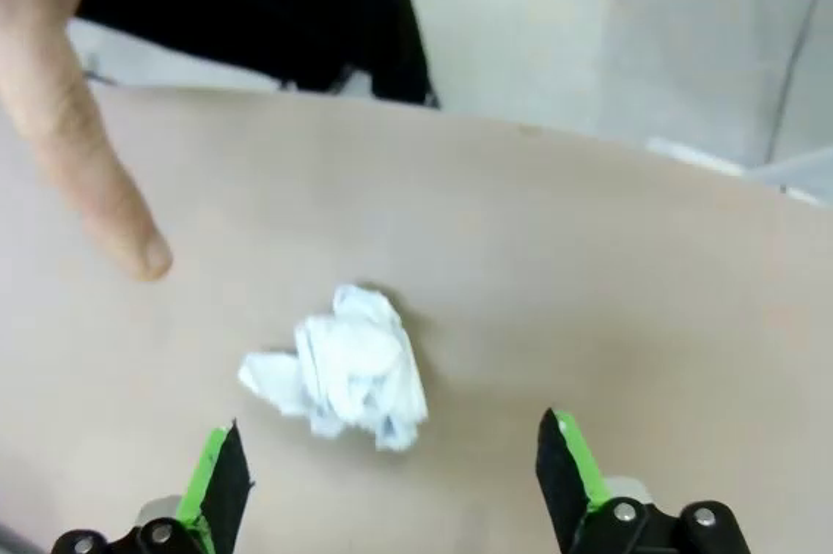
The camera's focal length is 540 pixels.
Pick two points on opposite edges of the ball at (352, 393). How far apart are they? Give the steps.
Actual size ≈ 5.8 cm
Edges: (300, 322), (395, 451)
Size in pixels = sqrt((395 - 300)^2 + (451 - 322)^2) = 160 px
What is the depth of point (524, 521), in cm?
19.7
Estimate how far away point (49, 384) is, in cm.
24.9
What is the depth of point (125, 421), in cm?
23.8
